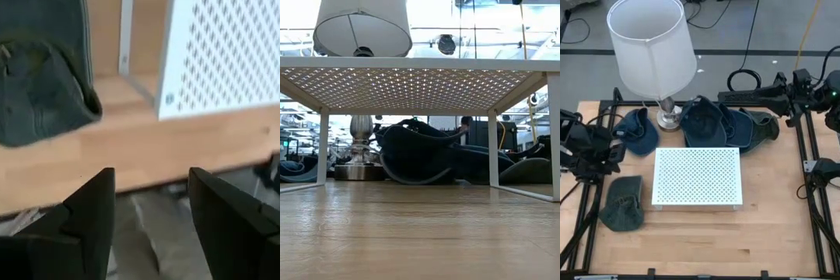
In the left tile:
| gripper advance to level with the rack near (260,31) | 204 millimetres |
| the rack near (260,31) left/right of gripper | Right |
